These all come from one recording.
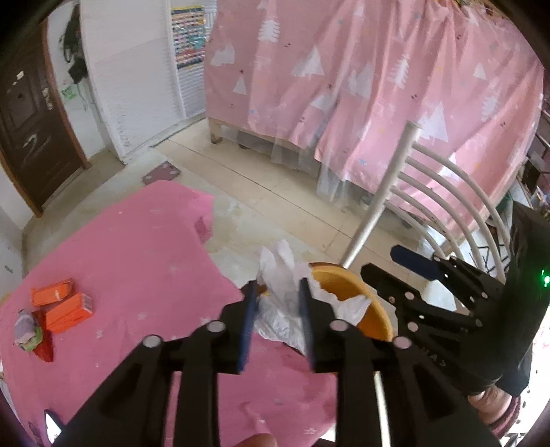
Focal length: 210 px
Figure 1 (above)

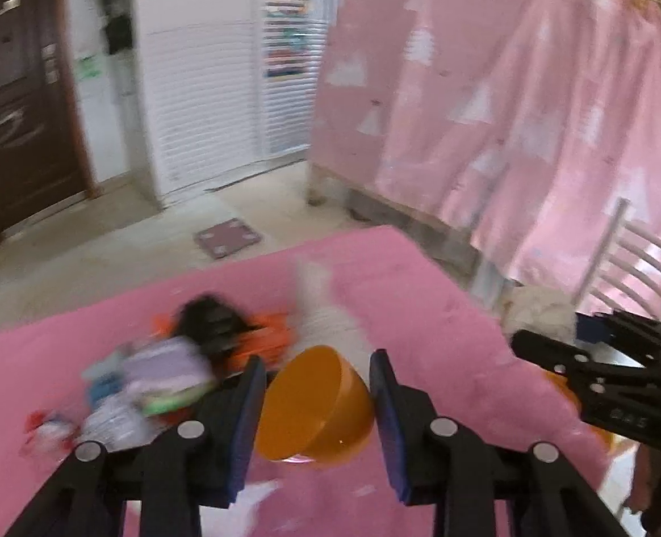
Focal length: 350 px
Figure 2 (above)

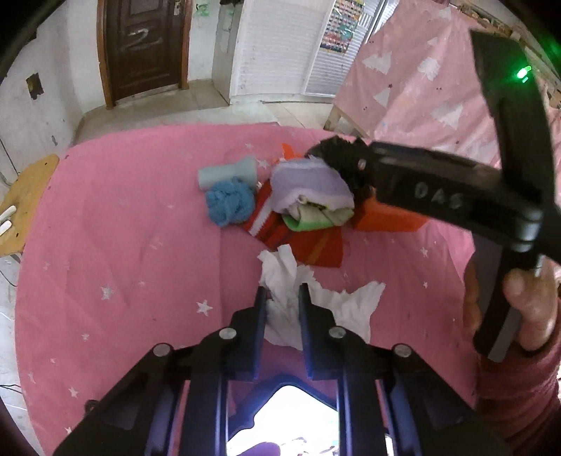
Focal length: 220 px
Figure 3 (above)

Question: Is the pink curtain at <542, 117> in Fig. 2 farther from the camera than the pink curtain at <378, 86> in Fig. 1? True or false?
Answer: True

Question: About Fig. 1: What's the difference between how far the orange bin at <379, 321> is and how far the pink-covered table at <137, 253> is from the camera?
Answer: 8.2 cm

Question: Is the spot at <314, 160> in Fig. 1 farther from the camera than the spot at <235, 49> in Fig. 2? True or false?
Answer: False

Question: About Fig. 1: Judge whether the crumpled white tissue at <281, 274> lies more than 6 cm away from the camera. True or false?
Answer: True

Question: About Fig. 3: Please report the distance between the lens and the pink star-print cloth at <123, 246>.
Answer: 12.8 cm

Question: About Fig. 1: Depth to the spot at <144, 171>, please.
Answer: 141.7 cm

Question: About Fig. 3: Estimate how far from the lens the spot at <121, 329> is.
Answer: 10.1 cm

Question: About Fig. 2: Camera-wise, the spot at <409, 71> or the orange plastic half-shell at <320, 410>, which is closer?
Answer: The orange plastic half-shell at <320, 410>

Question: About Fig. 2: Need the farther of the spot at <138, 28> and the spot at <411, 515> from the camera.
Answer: The spot at <138, 28>

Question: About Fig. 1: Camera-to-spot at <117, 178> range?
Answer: 137.8 cm

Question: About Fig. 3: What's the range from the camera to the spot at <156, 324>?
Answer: 11.0 cm

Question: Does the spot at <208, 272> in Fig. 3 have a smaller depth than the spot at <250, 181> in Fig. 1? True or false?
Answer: True

